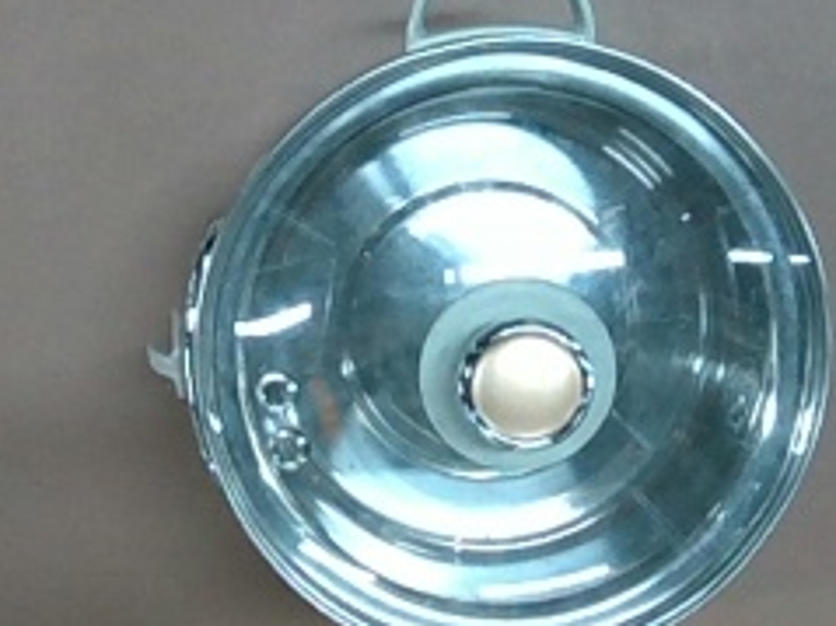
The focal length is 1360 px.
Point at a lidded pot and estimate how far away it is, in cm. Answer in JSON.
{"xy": [519, 379], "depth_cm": 46.0}
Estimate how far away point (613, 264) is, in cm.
59.9
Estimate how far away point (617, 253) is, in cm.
59.7
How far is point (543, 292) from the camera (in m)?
0.480
